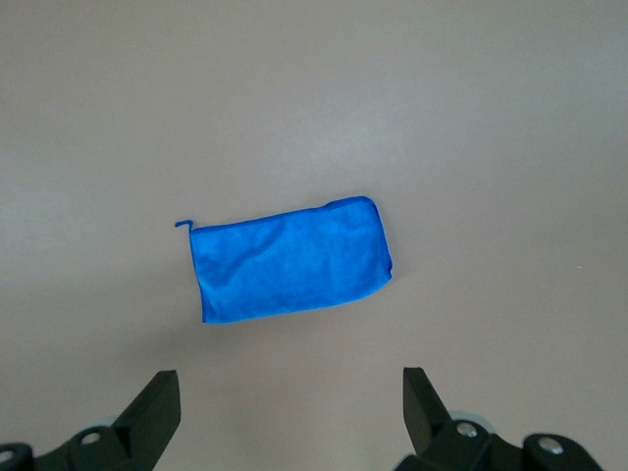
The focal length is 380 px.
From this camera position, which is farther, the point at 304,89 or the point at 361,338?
the point at 361,338

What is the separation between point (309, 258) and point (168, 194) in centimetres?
22.4

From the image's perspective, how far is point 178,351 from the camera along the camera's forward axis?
57.4 centimetres

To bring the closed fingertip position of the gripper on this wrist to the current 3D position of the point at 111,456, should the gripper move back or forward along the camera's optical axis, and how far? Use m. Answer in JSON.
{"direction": "back", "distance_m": 0.068}

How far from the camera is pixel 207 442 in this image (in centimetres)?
59.2

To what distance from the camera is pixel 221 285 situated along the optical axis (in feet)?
1.827

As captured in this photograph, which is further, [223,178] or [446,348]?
[446,348]

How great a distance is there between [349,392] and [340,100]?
1.447ft

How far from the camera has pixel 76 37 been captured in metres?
0.515

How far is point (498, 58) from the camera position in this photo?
53.9 cm

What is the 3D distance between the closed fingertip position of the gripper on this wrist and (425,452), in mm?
79

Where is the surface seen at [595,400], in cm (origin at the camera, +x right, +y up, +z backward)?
(45.1, -26.5, -60.9)

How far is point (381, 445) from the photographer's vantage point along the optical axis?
0.604m

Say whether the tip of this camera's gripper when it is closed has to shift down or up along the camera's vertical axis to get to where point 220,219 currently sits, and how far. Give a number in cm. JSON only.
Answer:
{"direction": "up", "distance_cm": 8.6}

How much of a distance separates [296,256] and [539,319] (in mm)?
391

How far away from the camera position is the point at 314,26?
0.525 meters

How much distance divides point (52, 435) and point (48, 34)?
58.7 cm

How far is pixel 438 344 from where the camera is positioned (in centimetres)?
58.7

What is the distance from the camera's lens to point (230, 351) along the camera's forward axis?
577 mm

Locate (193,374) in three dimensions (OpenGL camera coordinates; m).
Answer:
(-0.188, -0.210, -0.579)

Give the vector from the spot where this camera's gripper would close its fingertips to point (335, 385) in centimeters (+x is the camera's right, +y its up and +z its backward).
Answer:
(4.0, -17.1, -42.5)

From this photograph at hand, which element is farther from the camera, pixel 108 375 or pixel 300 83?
pixel 108 375

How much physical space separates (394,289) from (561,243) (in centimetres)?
26.6

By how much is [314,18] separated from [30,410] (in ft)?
2.352

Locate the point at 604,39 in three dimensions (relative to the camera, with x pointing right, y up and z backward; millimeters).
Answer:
(414, 283, -541)
